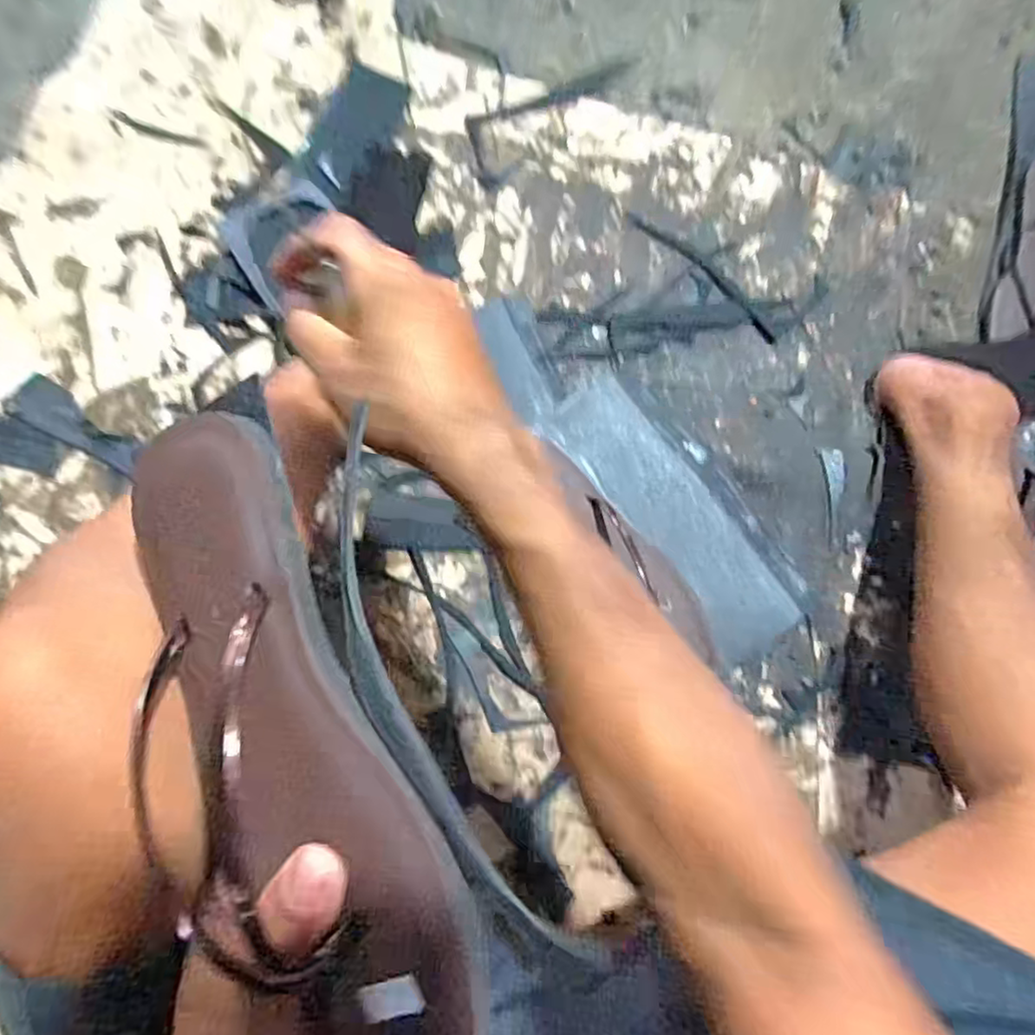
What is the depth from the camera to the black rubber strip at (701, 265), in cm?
63.7
